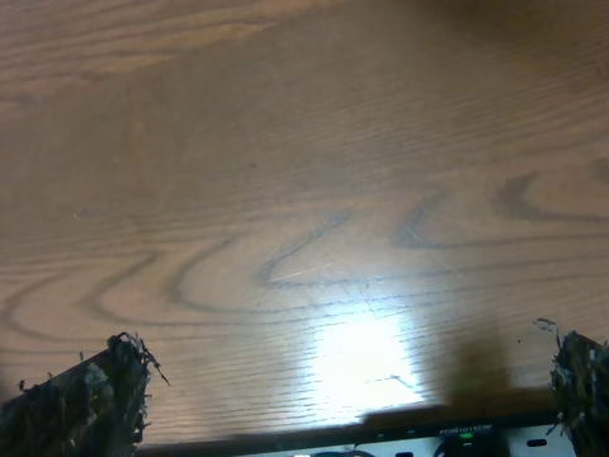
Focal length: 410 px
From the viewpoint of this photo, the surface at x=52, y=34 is 0.432 m away.
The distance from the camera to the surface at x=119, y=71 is 0.417 m.
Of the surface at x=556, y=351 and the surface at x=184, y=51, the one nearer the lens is the surface at x=556, y=351.
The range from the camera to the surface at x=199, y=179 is 0.407 m.
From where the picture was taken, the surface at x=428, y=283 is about 0.360 m away.
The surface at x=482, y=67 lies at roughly 0.331 m from the camera.
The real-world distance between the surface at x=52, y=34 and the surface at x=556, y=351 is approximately 0.566 m.
